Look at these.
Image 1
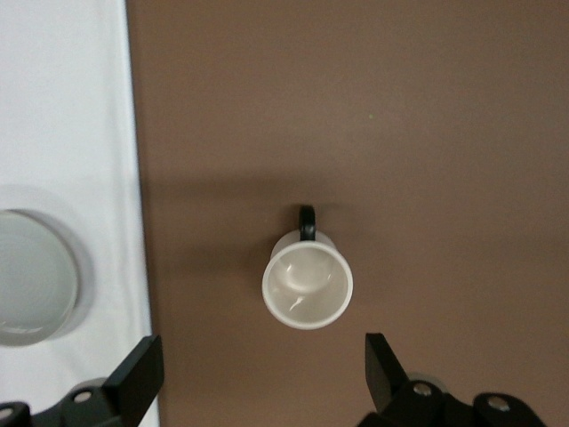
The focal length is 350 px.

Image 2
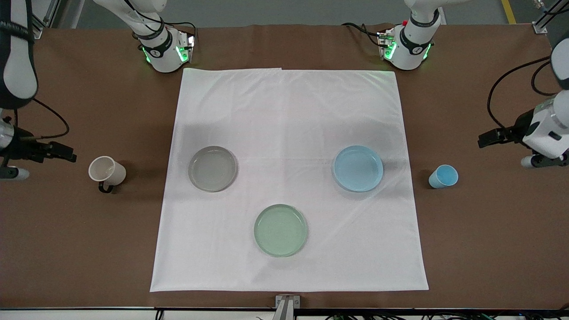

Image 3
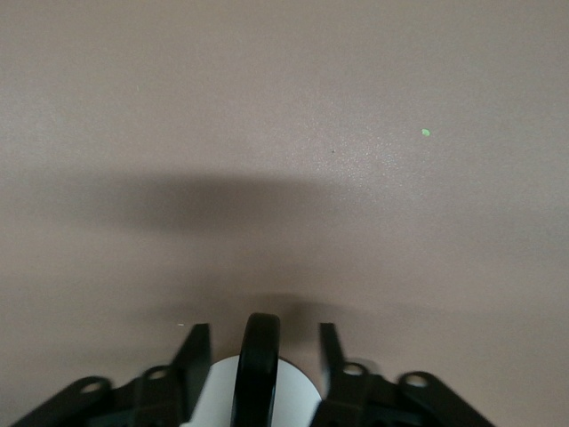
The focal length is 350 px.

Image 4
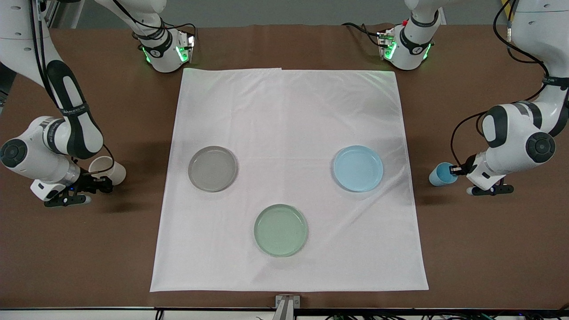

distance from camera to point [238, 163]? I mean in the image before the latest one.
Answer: The camera is 19.2 centimeters from point [238, 163].
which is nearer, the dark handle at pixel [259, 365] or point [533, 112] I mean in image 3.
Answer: It looks like the dark handle at pixel [259, 365] is nearer.
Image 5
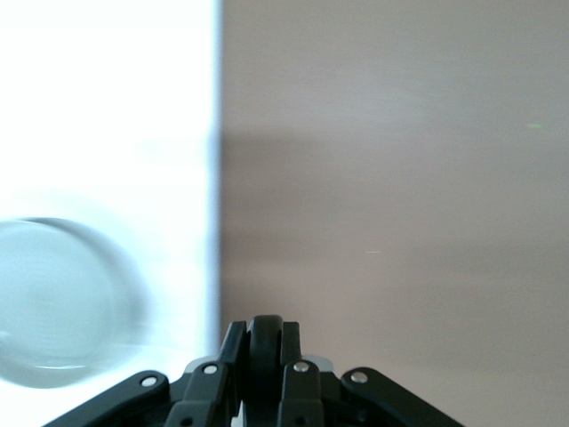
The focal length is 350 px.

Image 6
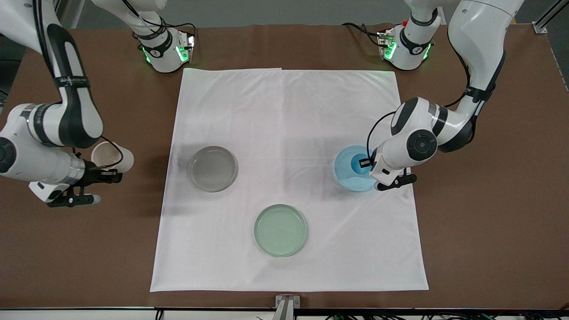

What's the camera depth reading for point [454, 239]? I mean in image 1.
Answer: 43.2 centimeters from the camera.
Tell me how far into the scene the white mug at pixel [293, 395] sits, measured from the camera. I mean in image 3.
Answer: About 20.3 centimeters.
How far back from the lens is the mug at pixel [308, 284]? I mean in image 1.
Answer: 44.0 centimeters from the camera.
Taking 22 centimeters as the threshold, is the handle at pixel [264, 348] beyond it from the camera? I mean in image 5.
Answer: no
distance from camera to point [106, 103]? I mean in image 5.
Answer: About 30.0 centimeters from the camera.
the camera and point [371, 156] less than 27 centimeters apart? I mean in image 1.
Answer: no
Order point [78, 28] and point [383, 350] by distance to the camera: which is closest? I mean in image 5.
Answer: Point [78, 28] is closer to the camera.
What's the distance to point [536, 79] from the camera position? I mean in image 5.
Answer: I'd say 28.4 centimeters.
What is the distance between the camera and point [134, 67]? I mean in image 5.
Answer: Point [134, 67] sits about 29.2 centimeters away.
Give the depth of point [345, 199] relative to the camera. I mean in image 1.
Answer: Its depth is about 42.6 centimeters.
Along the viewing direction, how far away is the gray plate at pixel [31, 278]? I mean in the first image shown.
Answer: Depth: 44.9 centimeters.
